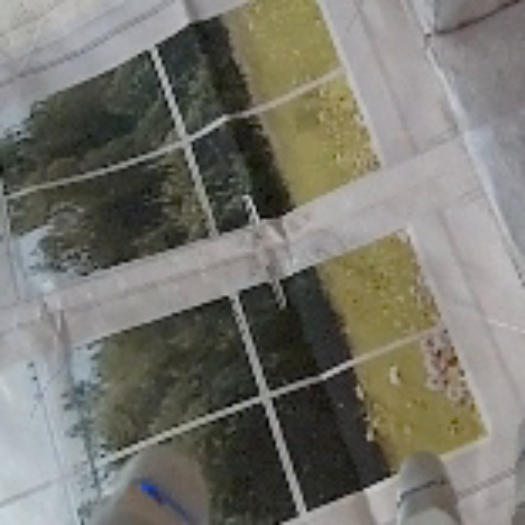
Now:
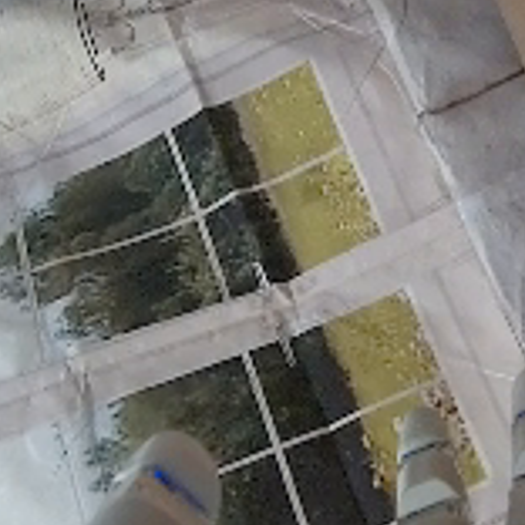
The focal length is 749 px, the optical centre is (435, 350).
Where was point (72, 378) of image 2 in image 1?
[48, 316]
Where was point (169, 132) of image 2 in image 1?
[154, 49]
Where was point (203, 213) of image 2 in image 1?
[190, 140]
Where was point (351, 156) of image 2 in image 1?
[351, 80]
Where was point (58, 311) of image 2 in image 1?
[34, 243]
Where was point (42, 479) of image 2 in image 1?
[16, 422]
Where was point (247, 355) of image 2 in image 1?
[236, 295]
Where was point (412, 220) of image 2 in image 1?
[415, 153]
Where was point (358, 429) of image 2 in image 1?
[351, 378]
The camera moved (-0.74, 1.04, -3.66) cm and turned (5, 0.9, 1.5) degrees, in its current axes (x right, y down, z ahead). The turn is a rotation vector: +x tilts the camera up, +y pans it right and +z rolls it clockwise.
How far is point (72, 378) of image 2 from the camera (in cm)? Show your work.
In image 1: (48, 316)
Lens distortion: small
Corrected for the turn = (48, 316) rotated by (-5, -0.9, -1.5) degrees = (33, 392)
Disparity in x = 33 − 72 = -39 px
Pixels from centre = 33 − 435 = -402 px
Depth = (focal length × move right − pixels from centre × move ahead) / disparity = (749 × (-0.74) − (-402) × (-3.66)) / (-39) = (-554.26 − 1471.32) / (-39) = -2025.58 / (-39) = 51.9 cm
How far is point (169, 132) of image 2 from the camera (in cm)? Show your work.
In image 1: (154, 49)
Lens distortion: small, but non-square pixels can throw off triangulation
Depth by eye ≈ 60.2 cm
